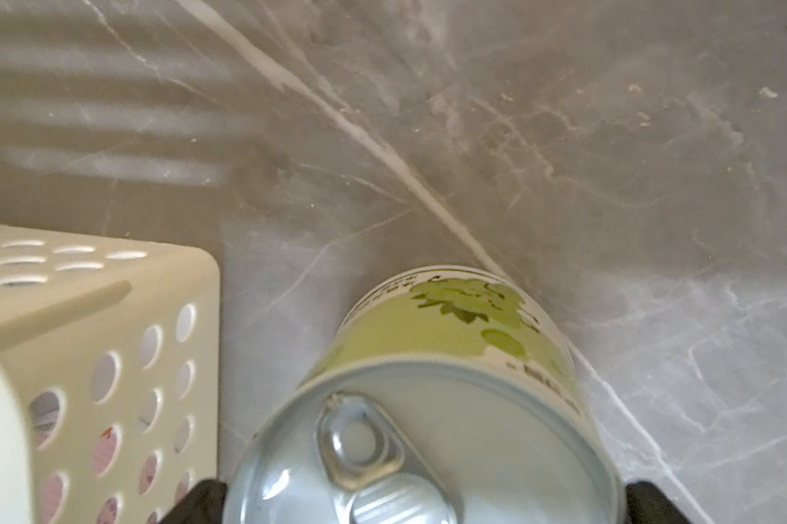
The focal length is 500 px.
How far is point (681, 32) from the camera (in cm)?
12.7
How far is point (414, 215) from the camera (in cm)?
14.2
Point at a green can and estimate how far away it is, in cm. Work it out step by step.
Location: (424, 505)
Endpoints: (240, 467), (610, 463)
Size in pixels = √((610 − 240)² + (467 − 463)²) = 370 px
Physical size ≈ 6.3 cm
Depth = focal length × physical size / size in pixels = 500 × 6.3 / 370 = 8.5 cm
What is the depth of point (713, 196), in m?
0.132
